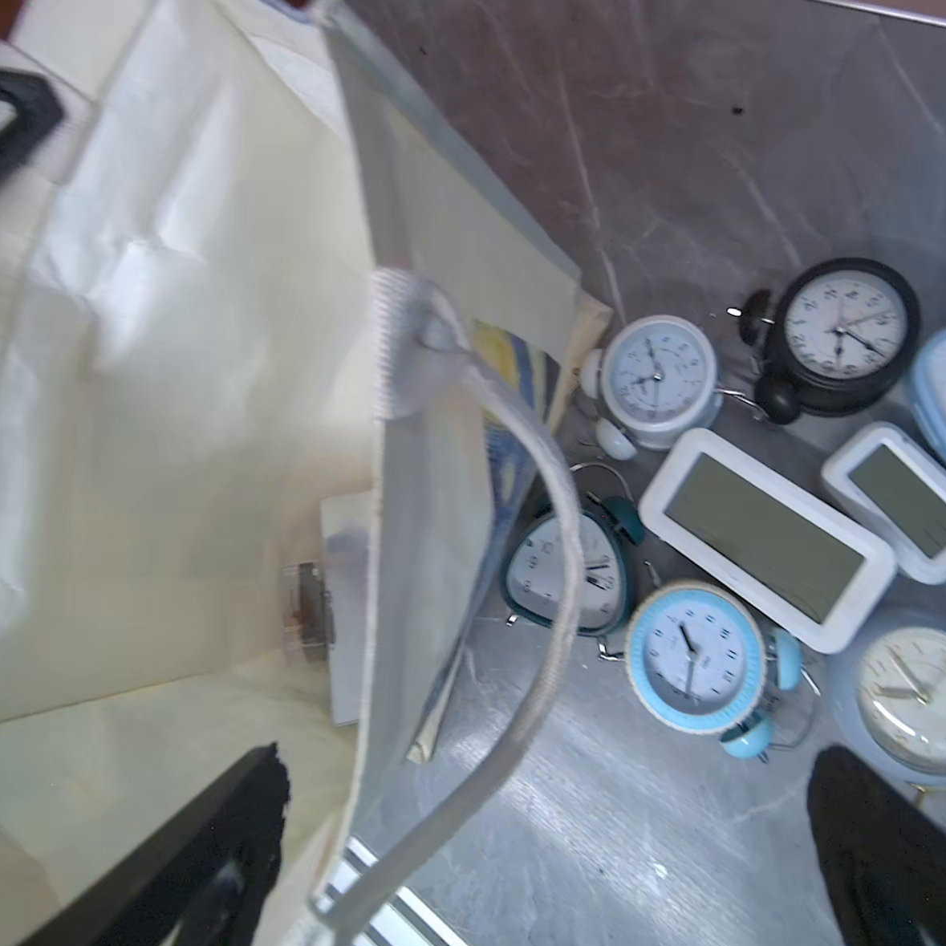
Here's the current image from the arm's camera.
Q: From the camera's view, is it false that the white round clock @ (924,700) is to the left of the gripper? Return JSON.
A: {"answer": "yes"}
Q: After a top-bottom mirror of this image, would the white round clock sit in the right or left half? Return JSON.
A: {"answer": "right"}
